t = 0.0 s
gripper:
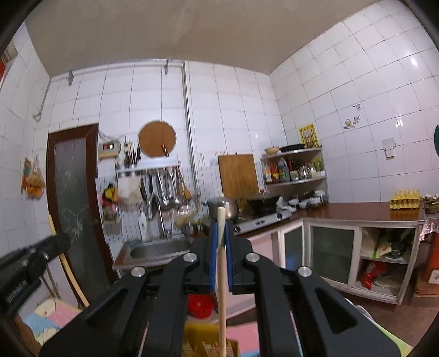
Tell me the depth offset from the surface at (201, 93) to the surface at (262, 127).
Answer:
Roughly 1.0 feet.
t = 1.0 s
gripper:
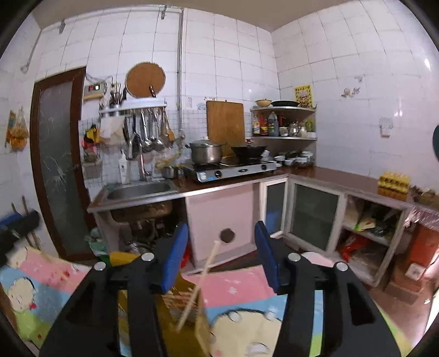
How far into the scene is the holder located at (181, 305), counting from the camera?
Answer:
Maybe 0.6 feet.
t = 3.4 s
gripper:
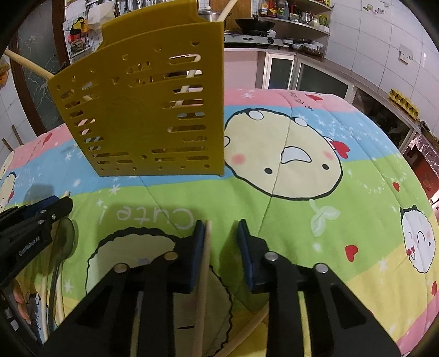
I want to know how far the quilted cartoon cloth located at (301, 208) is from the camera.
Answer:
The quilted cartoon cloth located at (301, 208) sits about 0.4 feet away.
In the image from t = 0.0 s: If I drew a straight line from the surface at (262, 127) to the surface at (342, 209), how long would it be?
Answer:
I'd say 4.5 feet.
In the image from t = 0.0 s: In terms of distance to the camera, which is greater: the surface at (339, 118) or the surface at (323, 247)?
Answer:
The surface at (339, 118) is more distant.
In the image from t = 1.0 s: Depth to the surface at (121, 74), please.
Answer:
The depth is 3.6 feet.
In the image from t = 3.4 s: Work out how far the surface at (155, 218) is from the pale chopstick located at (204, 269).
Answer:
Estimated: 0.2 feet.
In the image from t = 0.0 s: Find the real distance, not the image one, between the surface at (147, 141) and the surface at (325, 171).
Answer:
They're about 6.3 feet apart.
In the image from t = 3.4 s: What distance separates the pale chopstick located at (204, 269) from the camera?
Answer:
I'd say 0.3 feet.
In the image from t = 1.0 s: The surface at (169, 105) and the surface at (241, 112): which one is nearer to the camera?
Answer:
Looks like the surface at (169, 105).
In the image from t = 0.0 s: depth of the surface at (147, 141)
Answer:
Its depth is about 4.7 feet.
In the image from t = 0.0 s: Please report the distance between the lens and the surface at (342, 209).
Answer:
It's roughly 4.1 feet from the lens.
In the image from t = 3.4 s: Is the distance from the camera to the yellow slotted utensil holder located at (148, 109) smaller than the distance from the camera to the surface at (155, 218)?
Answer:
yep
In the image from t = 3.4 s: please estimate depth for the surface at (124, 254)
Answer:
0.4 feet.
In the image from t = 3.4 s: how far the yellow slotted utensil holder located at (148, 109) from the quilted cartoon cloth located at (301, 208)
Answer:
Somewhere around 0.5 feet.
